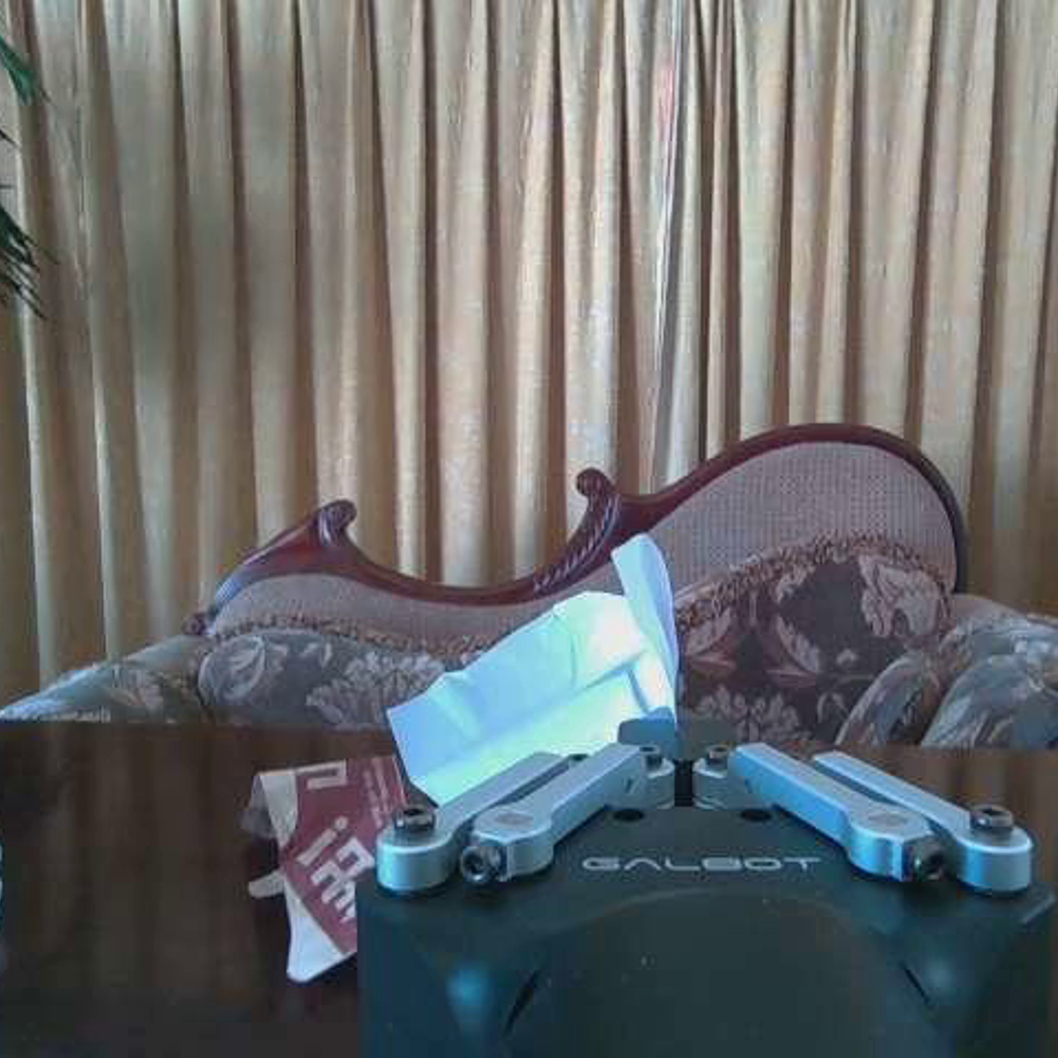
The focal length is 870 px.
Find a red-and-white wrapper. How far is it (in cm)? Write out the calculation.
Position in the image: (322, 814)
Endpoints: (323, 765), (337, 963)
Size in pixels = √((337 − 323)² + (963 − 765)²) = 198 px
Actual size ≈ 9.9 cm
Depth = focal length × actual size / size in pixels = 870 × 9.9 / 198 = 43.5 cm
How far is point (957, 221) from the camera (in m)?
2.341
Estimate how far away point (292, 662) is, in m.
1.630
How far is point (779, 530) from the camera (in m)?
1.787
